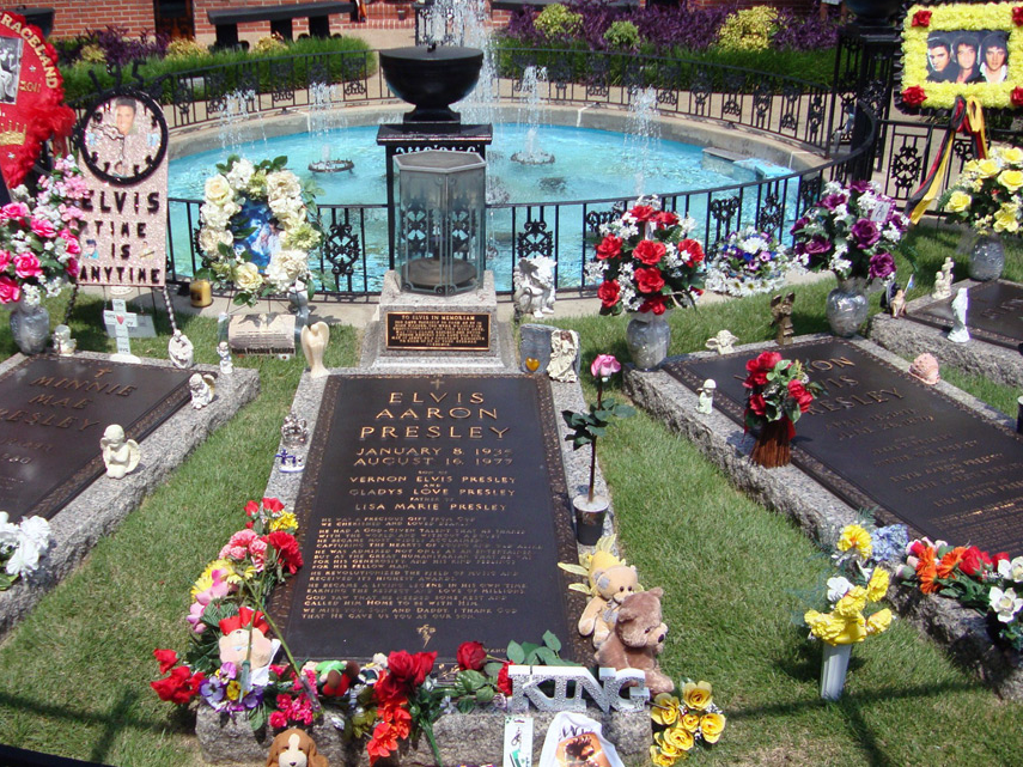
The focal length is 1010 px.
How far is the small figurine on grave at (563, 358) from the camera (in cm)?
758.6
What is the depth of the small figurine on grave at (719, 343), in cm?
791.0
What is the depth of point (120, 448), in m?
6.46
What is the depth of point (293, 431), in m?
6.50
